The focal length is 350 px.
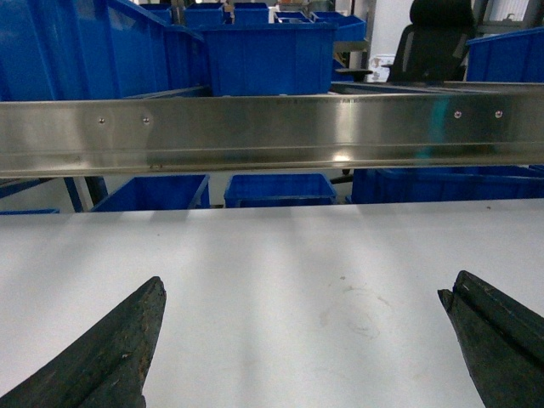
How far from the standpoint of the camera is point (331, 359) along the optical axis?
1.031 ft

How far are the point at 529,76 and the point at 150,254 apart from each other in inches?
46.46

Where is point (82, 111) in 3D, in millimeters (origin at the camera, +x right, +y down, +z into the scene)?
(-246, -128, 427)

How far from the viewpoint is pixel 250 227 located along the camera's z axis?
0.507 m

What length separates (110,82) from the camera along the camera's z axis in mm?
522

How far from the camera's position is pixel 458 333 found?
0.306 feet

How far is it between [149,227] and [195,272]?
136mm

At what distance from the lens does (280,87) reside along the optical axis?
0.916m

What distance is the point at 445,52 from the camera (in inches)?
69.95

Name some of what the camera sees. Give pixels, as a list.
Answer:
- black office chair (438,38)

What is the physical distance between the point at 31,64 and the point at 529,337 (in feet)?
1.768

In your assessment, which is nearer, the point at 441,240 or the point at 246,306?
the point at 246,306

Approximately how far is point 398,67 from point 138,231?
6.376ft

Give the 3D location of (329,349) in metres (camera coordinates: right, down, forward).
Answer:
(0.046, 0.129, 0.323)

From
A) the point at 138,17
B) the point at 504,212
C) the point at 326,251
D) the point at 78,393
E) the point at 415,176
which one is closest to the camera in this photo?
the point at 78,393

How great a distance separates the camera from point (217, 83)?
35.57 inches

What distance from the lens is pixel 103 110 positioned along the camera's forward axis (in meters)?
0.428

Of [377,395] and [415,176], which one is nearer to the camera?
[377,395]
